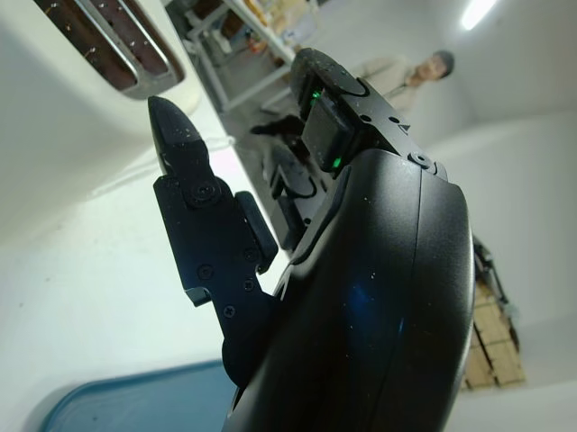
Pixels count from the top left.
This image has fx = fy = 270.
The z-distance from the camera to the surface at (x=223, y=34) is 8.7ft.
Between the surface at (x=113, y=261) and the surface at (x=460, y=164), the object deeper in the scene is the surface at (x=460, y=164).
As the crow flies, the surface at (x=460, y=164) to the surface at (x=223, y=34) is 9.0ft.
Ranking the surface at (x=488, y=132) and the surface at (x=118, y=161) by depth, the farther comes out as the surface at (x=488, y=132).
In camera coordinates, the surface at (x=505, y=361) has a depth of 8.0ft.
